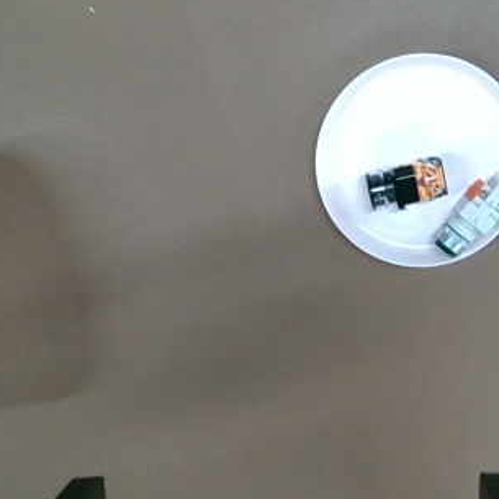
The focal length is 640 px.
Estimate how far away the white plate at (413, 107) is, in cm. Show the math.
True span: about 18.5 cm
Edge pixels: (422, 54), (422, 265)
Span in pixels = 265 - 54 = 211 px
Distance from the camera = focal length * true span / span in pixels = 640 * 18.5 / 211 = 56.1 cm
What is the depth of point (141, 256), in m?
0.60
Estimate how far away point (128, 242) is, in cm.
60.2
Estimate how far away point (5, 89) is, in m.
0.57
